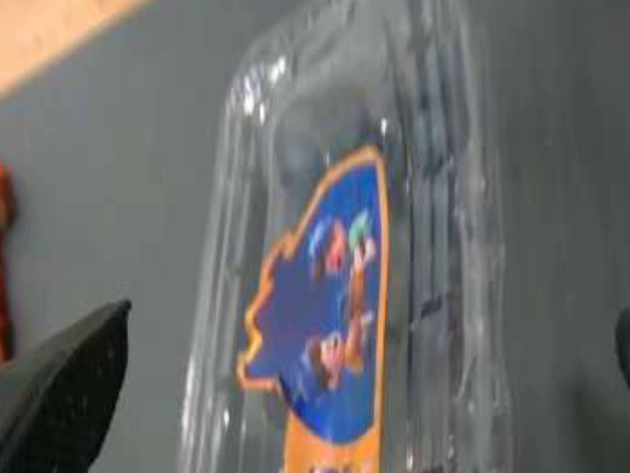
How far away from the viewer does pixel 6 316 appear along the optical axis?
35.2 centimetres

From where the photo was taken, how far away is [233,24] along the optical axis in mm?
345

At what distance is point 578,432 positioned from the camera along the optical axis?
0.164m

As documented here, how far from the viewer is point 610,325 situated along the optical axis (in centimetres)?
17.1

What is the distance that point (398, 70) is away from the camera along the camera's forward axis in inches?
9.83

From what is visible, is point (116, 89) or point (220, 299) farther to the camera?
point (116, 89)

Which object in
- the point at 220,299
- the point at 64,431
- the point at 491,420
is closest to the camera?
the point at 64,431

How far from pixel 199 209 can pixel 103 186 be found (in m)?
0.092

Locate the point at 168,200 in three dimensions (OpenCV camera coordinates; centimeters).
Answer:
(-7.7, -1.4, 31.5)

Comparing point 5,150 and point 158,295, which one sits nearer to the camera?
point 158,295

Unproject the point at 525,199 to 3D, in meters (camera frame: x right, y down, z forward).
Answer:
(0.073, -0.009, 0.202)

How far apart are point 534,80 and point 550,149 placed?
2.5cm

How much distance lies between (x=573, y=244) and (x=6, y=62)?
19.77 inches

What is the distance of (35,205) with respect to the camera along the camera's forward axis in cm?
39.4

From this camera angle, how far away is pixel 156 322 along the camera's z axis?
28.3 centimetres

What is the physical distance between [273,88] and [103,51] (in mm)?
189

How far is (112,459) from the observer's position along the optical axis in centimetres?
26.3

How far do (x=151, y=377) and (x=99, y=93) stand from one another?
0.636 ft

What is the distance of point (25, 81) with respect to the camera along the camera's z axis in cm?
48.5

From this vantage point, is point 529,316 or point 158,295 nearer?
point 529,316

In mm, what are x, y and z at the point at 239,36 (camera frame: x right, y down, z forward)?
(-42, -84, 337)

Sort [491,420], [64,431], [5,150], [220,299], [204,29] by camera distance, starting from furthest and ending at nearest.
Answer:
[5,150]
[204,29]
[220,299]
[491,420]
[64,431]

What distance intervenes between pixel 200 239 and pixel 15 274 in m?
0.160
